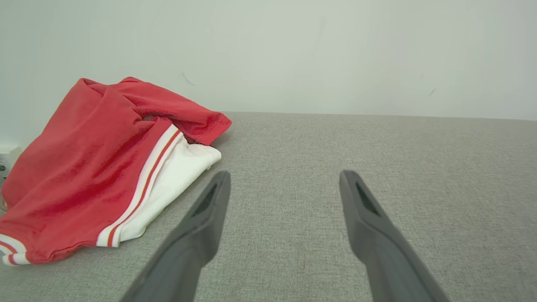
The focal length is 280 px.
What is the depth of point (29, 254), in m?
0.219
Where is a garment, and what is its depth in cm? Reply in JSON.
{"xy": [89, 182], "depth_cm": 26.1}
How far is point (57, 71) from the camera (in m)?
0.655
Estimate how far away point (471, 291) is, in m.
0.193
